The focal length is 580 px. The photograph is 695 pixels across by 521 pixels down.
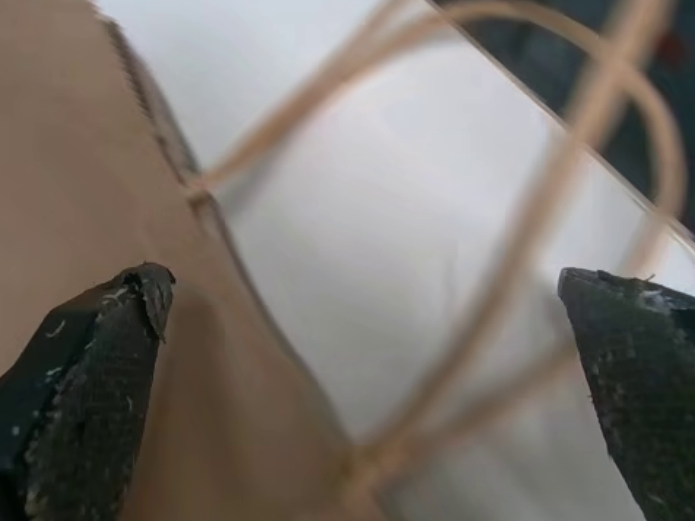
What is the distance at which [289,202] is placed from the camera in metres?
0.134

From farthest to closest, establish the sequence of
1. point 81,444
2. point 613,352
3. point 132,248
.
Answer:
1. point 132,248
2. point 613,352
3. point 81,444

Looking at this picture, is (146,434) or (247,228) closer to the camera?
(146,434)

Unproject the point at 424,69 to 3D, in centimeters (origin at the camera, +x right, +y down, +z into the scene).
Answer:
(1.8, -4.6, 13.8)

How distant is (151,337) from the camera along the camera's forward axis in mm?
94

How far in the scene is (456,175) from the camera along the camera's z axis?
128 mm

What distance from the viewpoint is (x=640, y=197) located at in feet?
0.374

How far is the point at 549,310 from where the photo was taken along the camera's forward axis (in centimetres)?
11.1

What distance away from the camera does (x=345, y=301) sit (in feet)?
0.408

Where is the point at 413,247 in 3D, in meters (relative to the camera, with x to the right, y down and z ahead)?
(0.014, -0.003, 0.126)

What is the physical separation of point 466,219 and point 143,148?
0.245ft

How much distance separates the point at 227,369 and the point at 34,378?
54mm

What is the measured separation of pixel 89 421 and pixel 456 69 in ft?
0.357

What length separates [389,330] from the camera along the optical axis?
0.395ft

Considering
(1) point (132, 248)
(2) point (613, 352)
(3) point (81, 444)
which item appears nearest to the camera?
(3) point (81, 444)

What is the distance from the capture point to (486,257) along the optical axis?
12.0 cm

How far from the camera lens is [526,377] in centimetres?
10.8

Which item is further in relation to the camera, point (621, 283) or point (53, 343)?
point (621, 283)

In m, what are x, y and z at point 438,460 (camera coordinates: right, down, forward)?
(0.017, 0.037, 0.108)

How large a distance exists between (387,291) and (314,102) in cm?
5.2

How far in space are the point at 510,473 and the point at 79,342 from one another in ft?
0.250

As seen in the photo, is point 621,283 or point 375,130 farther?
point 375,130

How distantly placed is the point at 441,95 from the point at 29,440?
11.1 cm
